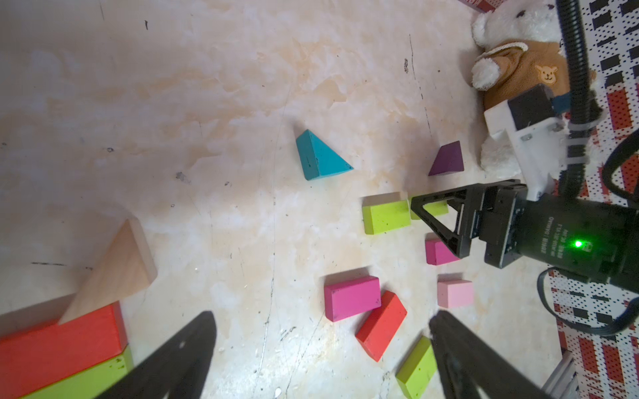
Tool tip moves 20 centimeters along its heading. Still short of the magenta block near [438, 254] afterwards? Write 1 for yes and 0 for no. 0
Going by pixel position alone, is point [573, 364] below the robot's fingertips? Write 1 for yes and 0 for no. 1.
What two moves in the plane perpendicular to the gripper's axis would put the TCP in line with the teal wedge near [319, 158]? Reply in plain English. To line the gripper up with the teal wedge near [319, 158] in its own frame, it should move 0.3 centimeters left and 2.6 centimeters up.
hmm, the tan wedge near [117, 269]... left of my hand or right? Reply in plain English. The lateral correction needed for the tan wedge near [117, 269] is to the left.
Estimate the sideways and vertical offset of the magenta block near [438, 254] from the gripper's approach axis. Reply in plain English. The in-plane displacement from the gripper axis to the magenta block near [438, 254] amounts to 15.0 centimeters right and 10.6 centimeters down.
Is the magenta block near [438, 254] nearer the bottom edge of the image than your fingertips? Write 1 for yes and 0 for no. 0.
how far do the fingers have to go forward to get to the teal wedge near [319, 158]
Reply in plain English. Along the gripper's pointing direction, the teal wedge near [319, 158] lies ahead of the fingertips by 13.2 centimeters.
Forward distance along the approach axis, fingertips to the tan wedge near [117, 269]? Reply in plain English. Ignoring sideways offset, the tan wedge near [117, 269] is ahead of the fingertips along the gripper's axis by 3.5 centimeters.
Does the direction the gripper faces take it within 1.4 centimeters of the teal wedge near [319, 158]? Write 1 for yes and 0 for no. 0
